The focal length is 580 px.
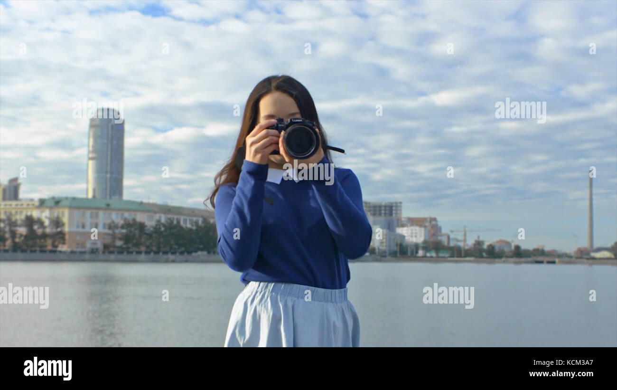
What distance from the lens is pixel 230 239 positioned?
55.9 inches

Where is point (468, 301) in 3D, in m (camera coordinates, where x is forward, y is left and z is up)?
(26.55, -7.39, -4.90)

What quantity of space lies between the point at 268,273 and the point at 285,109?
17.4 inches

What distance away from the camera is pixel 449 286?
111 feet

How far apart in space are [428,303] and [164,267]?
141ft

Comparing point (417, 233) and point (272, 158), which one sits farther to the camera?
point (417, 233)

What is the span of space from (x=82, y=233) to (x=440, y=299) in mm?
55962

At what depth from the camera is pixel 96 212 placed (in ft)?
244

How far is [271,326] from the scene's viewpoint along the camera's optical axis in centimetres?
138

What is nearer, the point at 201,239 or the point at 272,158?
the point at 272,158

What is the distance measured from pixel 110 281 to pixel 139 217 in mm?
43815

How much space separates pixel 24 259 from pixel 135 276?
31.1 m

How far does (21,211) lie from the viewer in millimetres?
74188

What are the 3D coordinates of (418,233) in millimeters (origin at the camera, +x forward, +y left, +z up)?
(73062, -13944, -4939)

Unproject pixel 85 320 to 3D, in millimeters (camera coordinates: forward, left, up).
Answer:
(18516, 7167, -4045)

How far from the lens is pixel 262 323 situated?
1.39 metres

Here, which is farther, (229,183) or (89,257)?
(89,257)

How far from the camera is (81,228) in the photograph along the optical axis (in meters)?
72.8

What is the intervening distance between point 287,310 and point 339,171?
43cm

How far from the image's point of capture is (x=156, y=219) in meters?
77.4

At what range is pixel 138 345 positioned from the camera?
13945 millimetres
